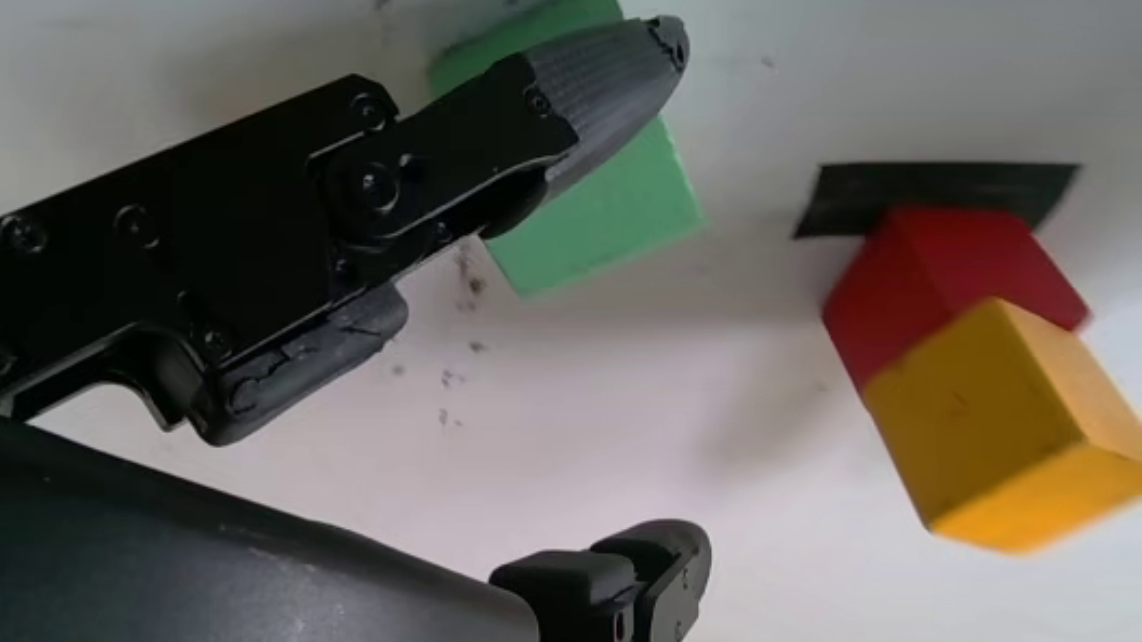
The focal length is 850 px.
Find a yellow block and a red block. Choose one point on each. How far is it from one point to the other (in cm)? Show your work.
Yellow block: at (1015, 439), depth ≈ 21.6 cm
Red block: at (928, 262), depth ≈ 24.6 cm
Difference across the image ≈ 5.0 cm
Depth difference = 24.6 − 21.6 = 3.0 cm
Straight-line distance = √(difference across the image² + depth difference²) = √(5.0² + 3.0²) = 5.8 cm
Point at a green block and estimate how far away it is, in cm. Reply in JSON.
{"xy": [634, 206], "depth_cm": 19.9}
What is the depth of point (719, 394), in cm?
33.7
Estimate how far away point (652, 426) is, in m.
0.350
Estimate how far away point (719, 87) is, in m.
0.222
